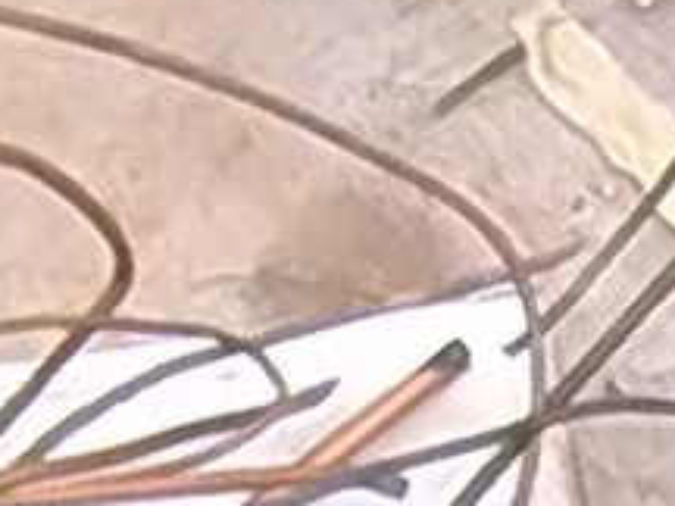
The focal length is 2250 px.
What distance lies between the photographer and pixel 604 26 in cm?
134.3

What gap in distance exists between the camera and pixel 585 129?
4.376 ft

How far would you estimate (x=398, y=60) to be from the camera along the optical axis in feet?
4.418

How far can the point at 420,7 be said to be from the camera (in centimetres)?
134.6

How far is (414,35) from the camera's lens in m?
1.346

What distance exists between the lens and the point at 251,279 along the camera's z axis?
133.4 centimetres

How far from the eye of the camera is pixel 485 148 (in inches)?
52.67

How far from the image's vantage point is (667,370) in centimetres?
129.4

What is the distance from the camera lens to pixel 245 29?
4.450ft
